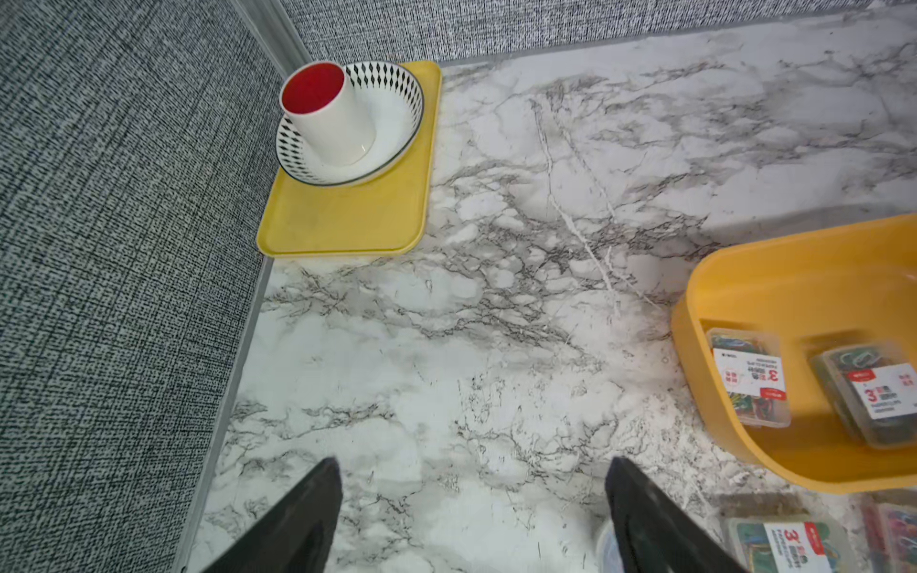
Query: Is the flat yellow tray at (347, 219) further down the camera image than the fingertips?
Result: no
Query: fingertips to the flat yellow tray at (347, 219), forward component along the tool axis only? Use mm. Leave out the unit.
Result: 333
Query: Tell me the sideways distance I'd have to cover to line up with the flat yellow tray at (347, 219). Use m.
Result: left by 0.151
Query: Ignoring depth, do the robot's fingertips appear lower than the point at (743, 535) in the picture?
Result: no
